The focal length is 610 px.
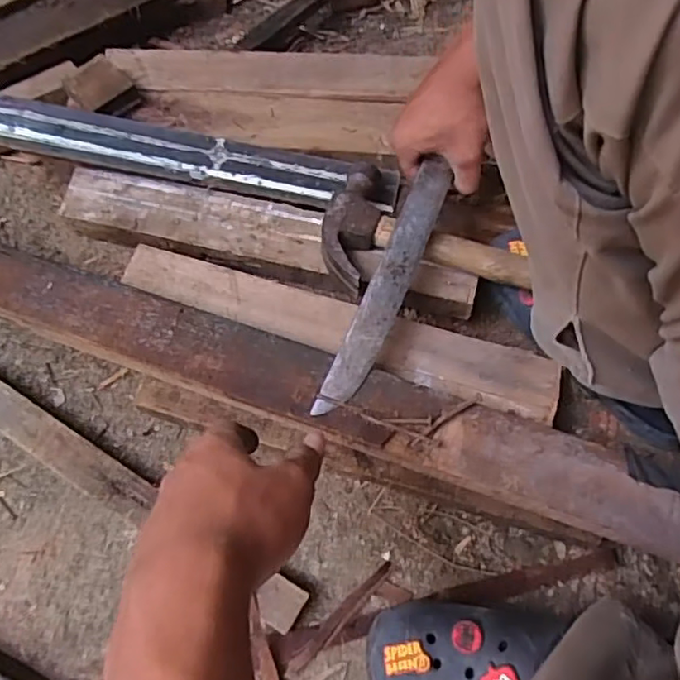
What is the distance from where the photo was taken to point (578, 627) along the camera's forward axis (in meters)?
0.34

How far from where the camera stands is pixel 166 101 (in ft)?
2.01

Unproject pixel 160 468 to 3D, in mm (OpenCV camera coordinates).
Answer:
(-153, 109, 521)

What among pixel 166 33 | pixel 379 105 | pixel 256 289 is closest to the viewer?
pixel 256 289

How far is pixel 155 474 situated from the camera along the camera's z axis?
0.52 metres

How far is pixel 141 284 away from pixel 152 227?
0.06 meters

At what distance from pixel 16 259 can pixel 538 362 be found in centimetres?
44.3

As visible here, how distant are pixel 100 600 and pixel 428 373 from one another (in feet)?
1.05

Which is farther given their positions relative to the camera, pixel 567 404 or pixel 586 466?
pixel 567 404

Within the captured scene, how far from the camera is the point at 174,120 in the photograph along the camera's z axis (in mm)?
602

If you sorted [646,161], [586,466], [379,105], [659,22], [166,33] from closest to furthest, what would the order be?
1. [659,22]
2. [646,161]
3. [586,466]
4. [379,105]
5. [166,33]

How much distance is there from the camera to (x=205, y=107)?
611 millimetres

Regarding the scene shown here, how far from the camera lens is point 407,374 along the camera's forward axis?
51.5 centimetres

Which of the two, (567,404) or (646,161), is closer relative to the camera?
(646,161)

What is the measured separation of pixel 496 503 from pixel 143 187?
0.43 metres

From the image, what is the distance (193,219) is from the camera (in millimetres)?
566

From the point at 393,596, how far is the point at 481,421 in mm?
159

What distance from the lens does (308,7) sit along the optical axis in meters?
0.68

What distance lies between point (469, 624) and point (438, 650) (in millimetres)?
29

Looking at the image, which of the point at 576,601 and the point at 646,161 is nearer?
the point at 646,161

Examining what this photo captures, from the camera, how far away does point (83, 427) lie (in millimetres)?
536

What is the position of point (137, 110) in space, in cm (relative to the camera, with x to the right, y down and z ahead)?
(-20.1, -22.9, 60.5)

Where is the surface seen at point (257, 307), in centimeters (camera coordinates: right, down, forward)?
(-7.2, -2.9, 53.5)
